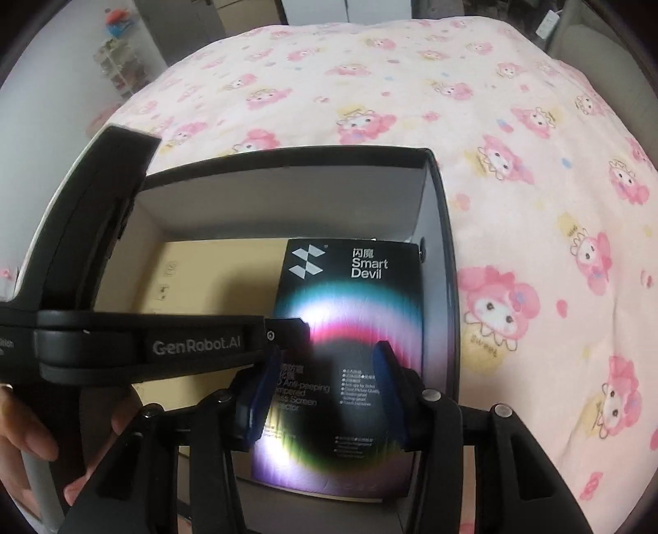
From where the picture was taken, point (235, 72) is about 43.3 cm away.
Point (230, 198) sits 19.3 cm from the camera.
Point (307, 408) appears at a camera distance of 14.1 cm.
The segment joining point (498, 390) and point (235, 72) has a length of 74.2 cm.
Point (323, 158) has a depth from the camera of 15.3 cm.
